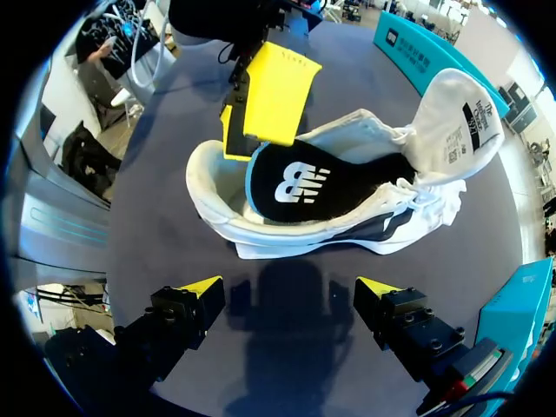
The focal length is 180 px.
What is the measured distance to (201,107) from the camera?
0.26 meters

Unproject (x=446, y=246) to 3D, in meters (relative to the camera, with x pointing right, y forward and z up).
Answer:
(0.220, 0.186, -0.046)

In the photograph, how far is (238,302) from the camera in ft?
0.58

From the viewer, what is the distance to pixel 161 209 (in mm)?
205

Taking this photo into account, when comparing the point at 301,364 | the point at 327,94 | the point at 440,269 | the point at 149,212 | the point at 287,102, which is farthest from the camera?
the point at 327,94

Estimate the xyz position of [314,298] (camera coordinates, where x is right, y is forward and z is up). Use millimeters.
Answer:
(26, 177, -89)

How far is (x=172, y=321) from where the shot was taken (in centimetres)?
5.0

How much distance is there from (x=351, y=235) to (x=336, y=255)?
0.07 m

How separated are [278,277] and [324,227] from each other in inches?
4.05

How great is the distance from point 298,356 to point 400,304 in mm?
158

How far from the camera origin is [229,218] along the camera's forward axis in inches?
4.08

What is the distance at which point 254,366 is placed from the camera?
154 mm

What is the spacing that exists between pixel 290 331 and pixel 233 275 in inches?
3.44

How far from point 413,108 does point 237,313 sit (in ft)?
1.46

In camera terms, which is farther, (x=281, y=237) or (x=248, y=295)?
(x=248, y=295)

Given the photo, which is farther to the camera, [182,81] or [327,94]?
[182,81]

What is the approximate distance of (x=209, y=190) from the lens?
0.09 metres

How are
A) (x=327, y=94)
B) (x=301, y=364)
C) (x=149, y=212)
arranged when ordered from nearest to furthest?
(x=301, y=364) < (x=149, y=212) < (x=327, y=94)

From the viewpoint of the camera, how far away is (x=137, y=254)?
188 mm

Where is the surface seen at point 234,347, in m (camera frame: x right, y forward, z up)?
(-0.064, 0.161, -0.152)

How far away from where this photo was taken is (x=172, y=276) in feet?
0.60

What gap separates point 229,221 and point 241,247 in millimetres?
79
